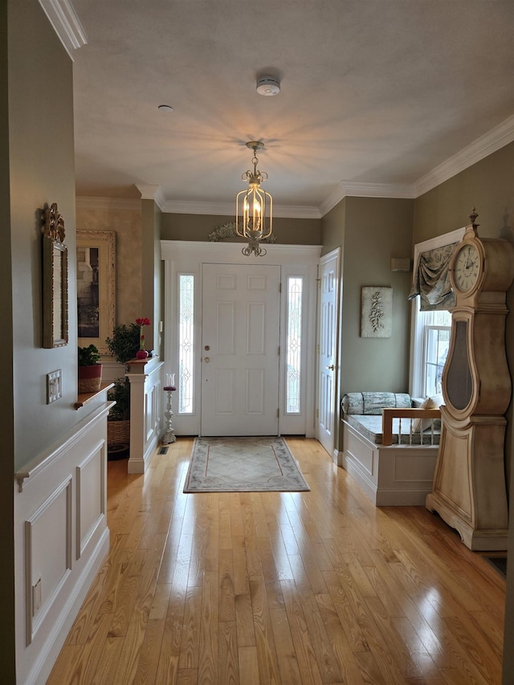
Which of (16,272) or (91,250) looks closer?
(16,272)

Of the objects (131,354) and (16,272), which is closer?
(16,272)

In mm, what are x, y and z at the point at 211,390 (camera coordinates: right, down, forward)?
(-541, 575, 5254)

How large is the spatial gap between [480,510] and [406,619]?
103 centimetres

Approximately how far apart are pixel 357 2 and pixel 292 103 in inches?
34.4

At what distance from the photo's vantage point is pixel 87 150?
3.50m

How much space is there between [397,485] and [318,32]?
306 cm

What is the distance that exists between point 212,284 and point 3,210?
3.73m

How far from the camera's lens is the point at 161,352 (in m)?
5.09

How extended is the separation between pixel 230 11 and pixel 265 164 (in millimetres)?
1905

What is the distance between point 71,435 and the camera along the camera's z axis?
2047 millimetres

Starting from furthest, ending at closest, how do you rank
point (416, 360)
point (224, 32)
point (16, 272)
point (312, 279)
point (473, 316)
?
point (312, 279) > point (416, 360) > point (473, 316) > point (224, 32) > point (16, 272)

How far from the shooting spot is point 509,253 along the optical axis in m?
2.81

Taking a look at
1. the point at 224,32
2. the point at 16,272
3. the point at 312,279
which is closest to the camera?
the point at 16,272

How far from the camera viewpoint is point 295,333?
210 inches

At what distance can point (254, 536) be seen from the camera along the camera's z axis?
9.71 feet

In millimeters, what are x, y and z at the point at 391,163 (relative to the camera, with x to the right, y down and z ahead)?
(1122, -1494, 3674)

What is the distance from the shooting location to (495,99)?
2.58 metres

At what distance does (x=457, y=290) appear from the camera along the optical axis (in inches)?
121

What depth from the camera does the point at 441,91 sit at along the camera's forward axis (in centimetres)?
249

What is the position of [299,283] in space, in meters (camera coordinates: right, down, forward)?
(0.51, -0.71, 5.30)

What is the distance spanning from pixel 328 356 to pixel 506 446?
7.25 feet
